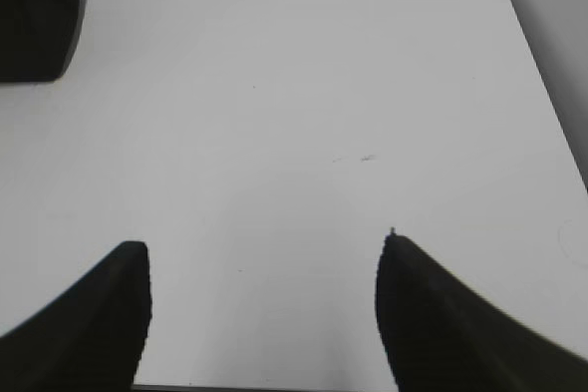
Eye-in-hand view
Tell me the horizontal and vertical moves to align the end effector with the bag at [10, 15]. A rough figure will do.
left by 19 cm, up by 3 cm
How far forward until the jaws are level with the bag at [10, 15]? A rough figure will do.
31 cm
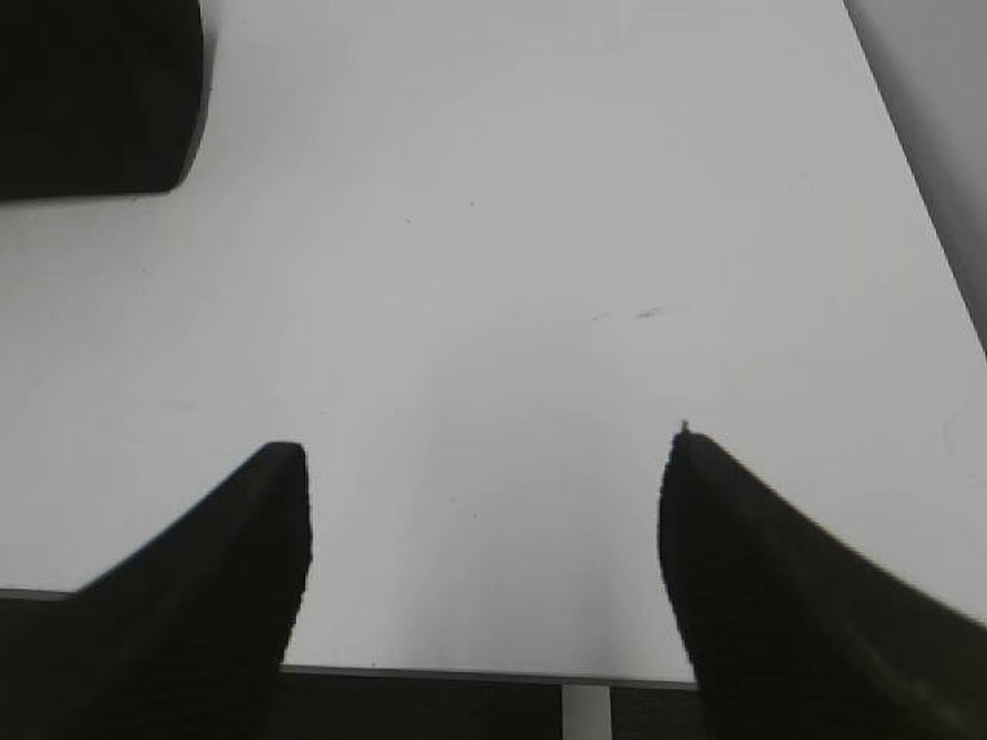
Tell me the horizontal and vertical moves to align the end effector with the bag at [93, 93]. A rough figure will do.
left by 19 cm, up by 3 cm
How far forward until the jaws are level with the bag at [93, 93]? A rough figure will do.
31 cm
